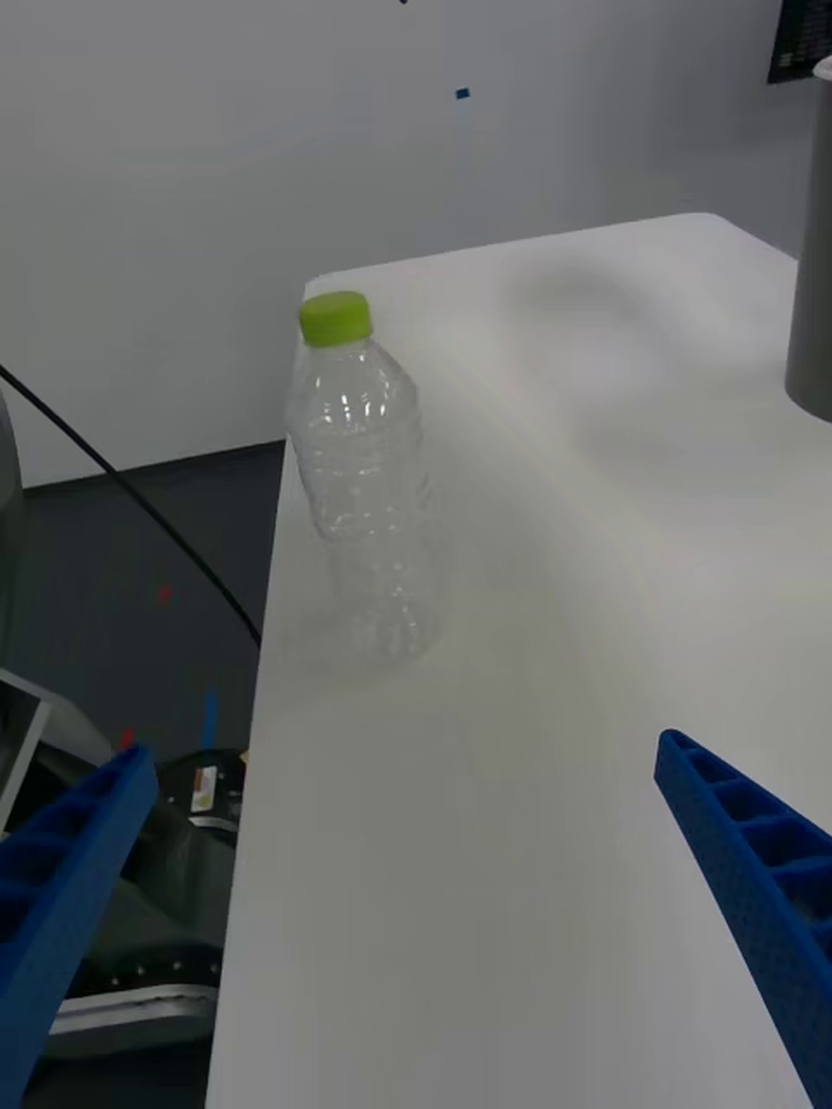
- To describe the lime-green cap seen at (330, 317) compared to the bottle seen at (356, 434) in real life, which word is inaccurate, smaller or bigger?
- Bigger
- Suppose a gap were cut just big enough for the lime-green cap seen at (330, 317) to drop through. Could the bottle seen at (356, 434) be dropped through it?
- No
